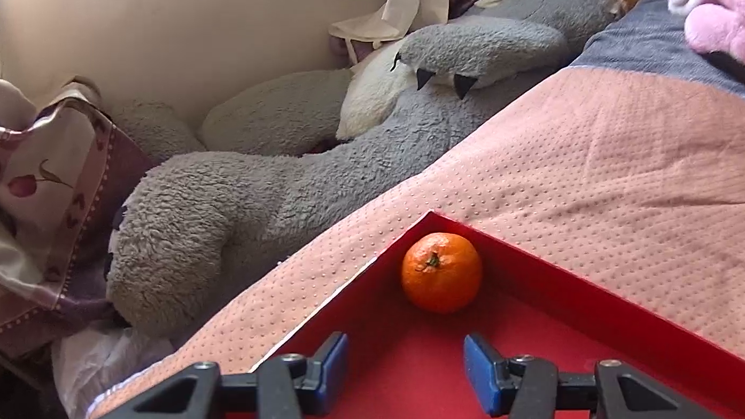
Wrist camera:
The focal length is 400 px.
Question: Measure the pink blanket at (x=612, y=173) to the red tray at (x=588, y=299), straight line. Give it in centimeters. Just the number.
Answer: 13.1

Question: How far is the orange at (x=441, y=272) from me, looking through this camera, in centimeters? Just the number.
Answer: 18.3

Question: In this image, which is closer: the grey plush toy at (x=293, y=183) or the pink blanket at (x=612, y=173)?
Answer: pink blanket

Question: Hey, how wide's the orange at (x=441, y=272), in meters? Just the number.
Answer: 0.041

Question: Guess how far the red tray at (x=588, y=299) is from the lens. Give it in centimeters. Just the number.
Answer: 17.4

